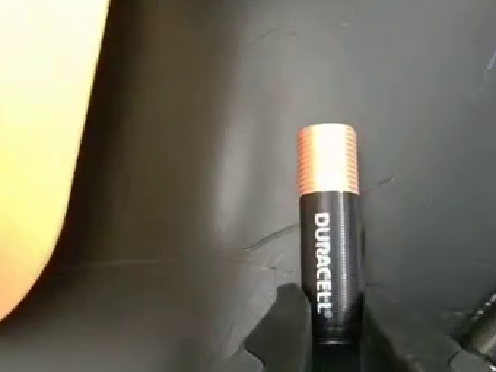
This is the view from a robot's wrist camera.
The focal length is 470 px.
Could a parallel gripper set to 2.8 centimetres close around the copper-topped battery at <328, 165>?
yes
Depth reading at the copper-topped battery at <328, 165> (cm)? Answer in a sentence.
It's roughly 10.5 centimetres from the lens.
